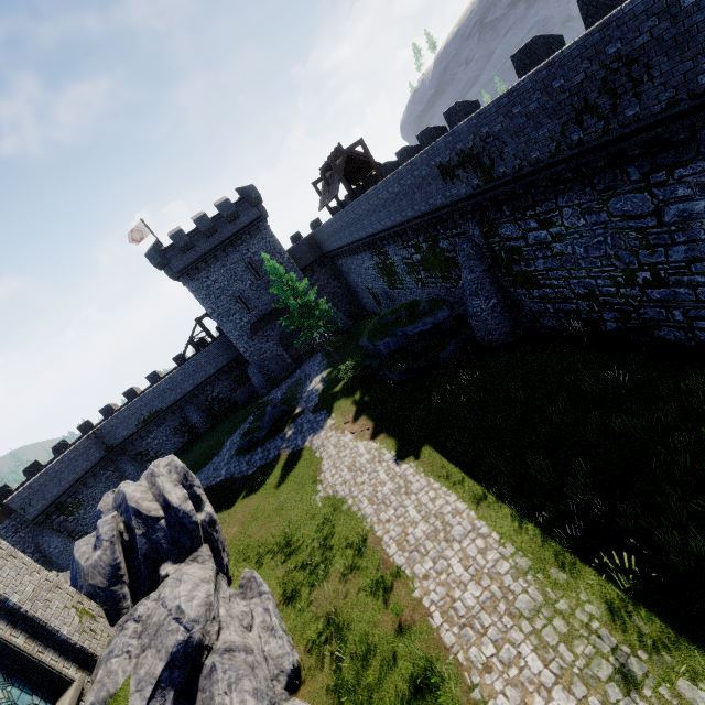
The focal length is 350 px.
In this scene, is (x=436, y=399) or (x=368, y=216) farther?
(x=368, y=216)

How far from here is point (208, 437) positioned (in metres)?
34.9

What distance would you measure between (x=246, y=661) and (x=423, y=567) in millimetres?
5419

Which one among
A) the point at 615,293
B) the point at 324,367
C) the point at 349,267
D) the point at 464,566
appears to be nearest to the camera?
the point at 464,566

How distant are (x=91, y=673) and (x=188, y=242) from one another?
30.5 metres

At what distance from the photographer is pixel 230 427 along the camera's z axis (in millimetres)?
32812

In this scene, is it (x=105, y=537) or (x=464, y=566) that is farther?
(x=105, y=537)

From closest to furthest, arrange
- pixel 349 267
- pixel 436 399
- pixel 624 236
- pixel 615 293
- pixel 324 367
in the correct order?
pixel 624 236 < pixel 615 293 < pixel 436 399 < pixel 324 367 < pixel 349 267

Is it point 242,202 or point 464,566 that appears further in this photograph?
point 242,202

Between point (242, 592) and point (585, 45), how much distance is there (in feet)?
63.9

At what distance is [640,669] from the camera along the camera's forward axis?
6.80 meters

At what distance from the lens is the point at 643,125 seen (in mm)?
8656

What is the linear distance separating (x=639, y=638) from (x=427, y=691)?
185 inches

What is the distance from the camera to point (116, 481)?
1433 inches

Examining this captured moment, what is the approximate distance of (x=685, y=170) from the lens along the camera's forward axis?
9.03m

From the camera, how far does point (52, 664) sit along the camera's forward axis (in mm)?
8344

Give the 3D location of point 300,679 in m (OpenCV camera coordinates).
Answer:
(-1.43, 8.91, 9.62)

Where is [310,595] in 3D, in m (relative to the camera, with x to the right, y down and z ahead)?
(-1.43, 8.18, 11.87)

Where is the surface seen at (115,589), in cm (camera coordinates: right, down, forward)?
(-731, 731, 1085)

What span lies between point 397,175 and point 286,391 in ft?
68.7

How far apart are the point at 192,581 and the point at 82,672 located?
290cm

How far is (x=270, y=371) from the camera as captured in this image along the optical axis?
37.1m

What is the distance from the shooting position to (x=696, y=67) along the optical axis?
7379 millimetres
